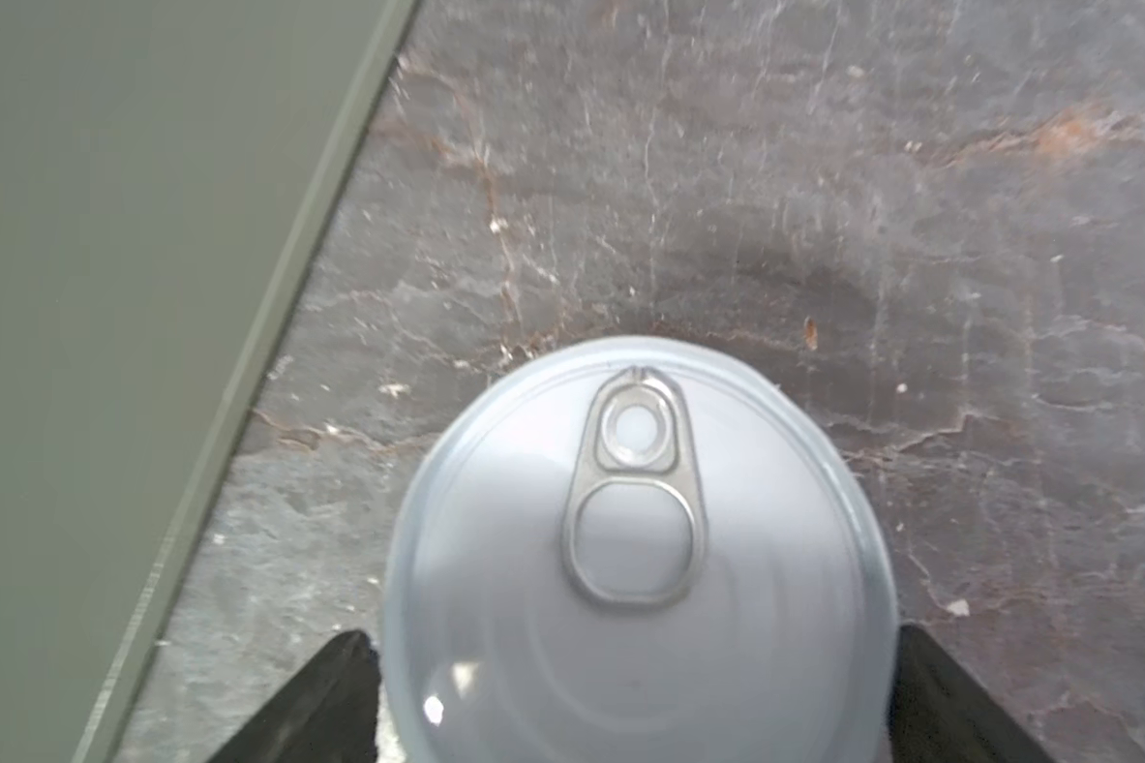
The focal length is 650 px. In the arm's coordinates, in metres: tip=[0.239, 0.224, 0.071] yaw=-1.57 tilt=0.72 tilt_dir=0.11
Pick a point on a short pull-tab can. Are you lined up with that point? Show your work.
Short pull-tab can: at (637, 552)
Going straight down, the gripper lands at: (624, 675)
Error right in the picture ≈ 0.002 m
Error up in the picture ≈ 0.016 m
Picture right, in the arm's axes = (cos(yaw), sin(yaw)) = (cos(-1.57), sin(-1.57)) = (0.001, -1.000)
Picture up, in the arm's axes = (-sin(yaw), cos(yaw)) = (1.000, 0.001)
Move = error right × picture right + error up × picture up = 0.002 × (0.001, -1.000) + 0.016 × (1.000, 0.001) = (0.016, -0.002) m
Target = tip + move = (0.239, 0.224) + (0.016, -0.002) = (0.255, 0.222) m
Distance to move = √(0.016² + (-0.002)²) = 0.016 m
Lined up (within 0.02 m)? 0.016 < 0.02, so yes
